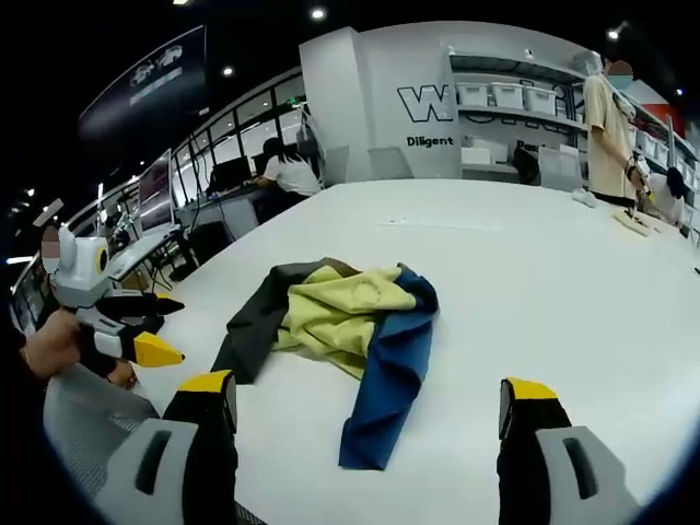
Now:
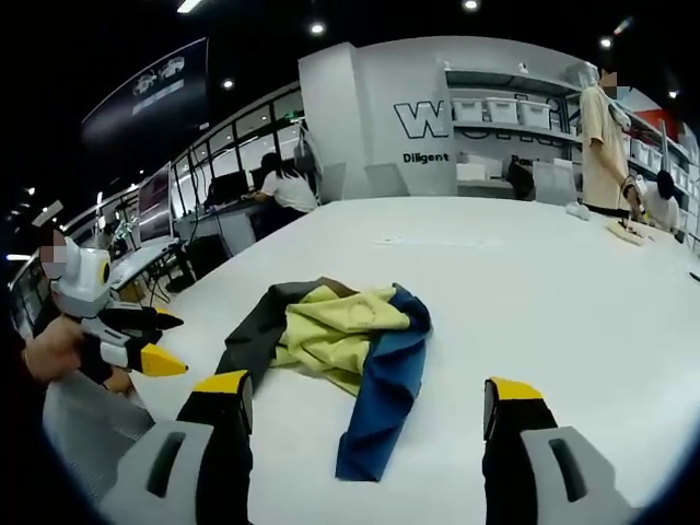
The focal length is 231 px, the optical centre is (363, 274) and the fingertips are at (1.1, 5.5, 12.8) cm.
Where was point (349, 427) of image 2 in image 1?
[353, 412]
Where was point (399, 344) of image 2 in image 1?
[405, 325]
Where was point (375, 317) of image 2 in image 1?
[380, 297]
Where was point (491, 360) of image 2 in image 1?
[498, 344]
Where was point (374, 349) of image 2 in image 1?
[379, 330]
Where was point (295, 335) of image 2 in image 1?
[298, 316]
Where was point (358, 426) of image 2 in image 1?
[362, 411]
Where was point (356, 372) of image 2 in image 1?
[360, 354]
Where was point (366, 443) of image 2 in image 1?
[372, 429]
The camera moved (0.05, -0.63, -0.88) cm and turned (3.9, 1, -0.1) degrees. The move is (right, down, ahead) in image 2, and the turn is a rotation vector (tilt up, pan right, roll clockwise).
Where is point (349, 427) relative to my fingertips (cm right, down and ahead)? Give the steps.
Same point in image 1: (353, 412)
Lens distortion: too large to triangulate
Depth by eye ≈ 16.0 cm
Right of the camera ≈ -1.2 cm
Down from the camera ≈ 12.6 cm
Offset = (right, down, depth) - fingertips = (-1.2, 12.6, 16.0) - (1.1, 5.5, 12.8) = (-2.3, 7.1, 3.2) cm
Between the fingers? no
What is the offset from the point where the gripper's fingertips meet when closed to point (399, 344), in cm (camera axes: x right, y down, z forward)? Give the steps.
Same point in image 1: (405, 325)
Lens distortion: small
With the camera's turn undone = (405, 325) rotated by (-3.9, -1, 0.1) degrees = (401, 342)
Parallax in x = 401 - 399 = 2 px, too small to triangulate
Depth by eye ≈ 22.6 cm
Right of the camera ≈ 3.6 cm
Down from the camera ≈ 7.1 cm
Offset = (right, down, depth) - fingertips = (3.6, 7.1, 22.6) - (1.1, 5.5, 12.8) = (2.5, 1.6, 9.8) cm
Between the fingers? no
